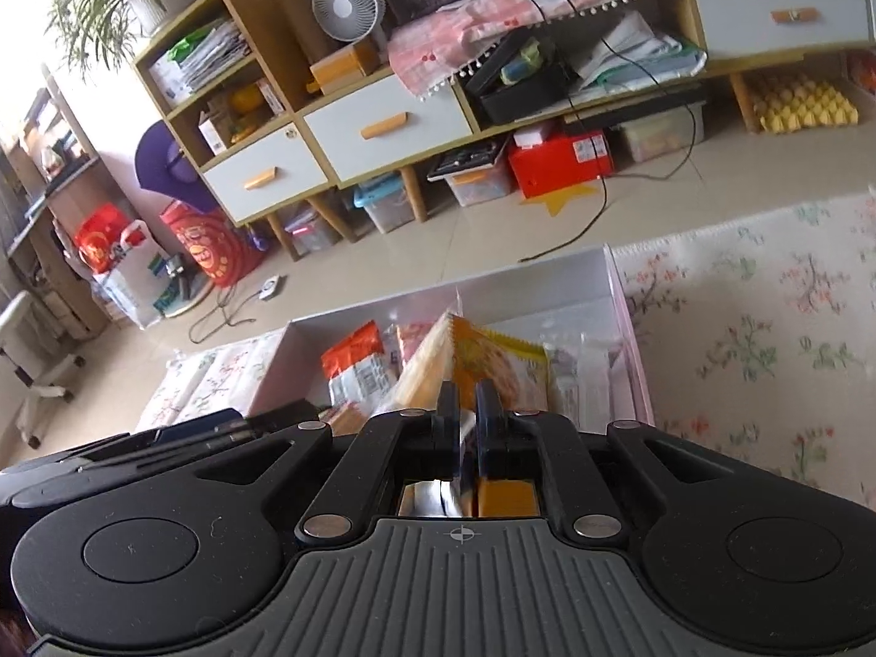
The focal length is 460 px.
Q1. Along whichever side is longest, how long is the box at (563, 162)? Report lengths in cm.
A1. 21.5

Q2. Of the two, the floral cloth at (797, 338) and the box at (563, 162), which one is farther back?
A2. box

